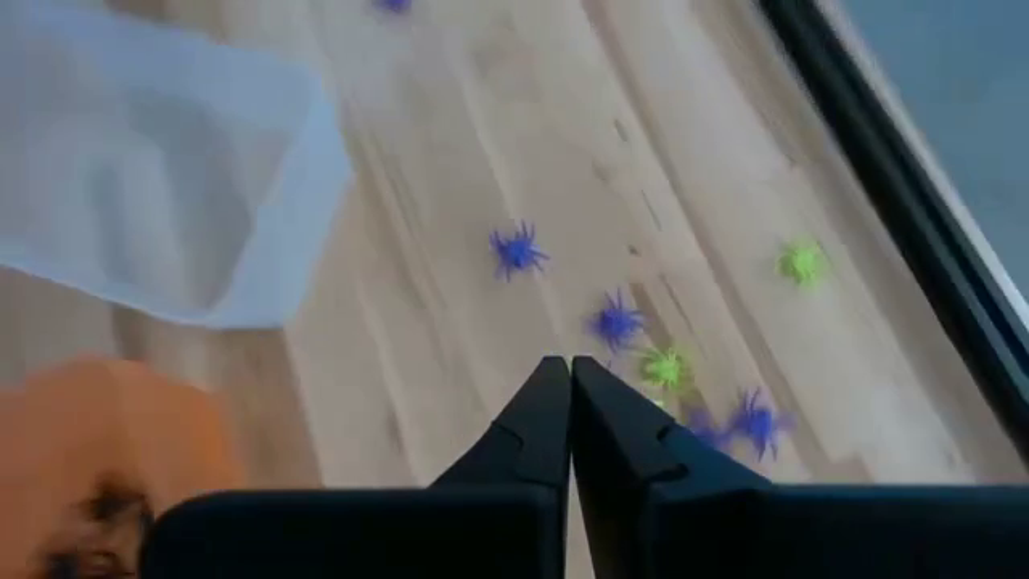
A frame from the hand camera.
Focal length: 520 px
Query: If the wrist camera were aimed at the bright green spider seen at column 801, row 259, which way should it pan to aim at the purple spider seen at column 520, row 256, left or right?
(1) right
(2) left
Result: 2
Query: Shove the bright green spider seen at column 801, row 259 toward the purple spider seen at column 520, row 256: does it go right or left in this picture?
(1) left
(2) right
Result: 1
